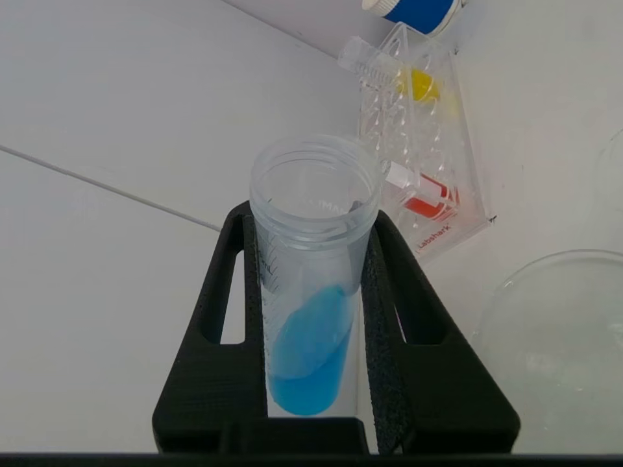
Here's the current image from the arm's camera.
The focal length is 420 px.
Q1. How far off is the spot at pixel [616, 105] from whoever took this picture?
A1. 29.2cm

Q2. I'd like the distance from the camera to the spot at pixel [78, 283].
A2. 34.1cm

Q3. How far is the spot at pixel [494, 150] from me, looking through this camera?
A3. 37.4cm

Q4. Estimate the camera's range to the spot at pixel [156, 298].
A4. 36.7cm

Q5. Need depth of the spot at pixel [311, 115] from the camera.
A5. 58.1cm

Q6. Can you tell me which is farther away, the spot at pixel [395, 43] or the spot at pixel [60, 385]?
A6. the spot at pixel [395, 43]

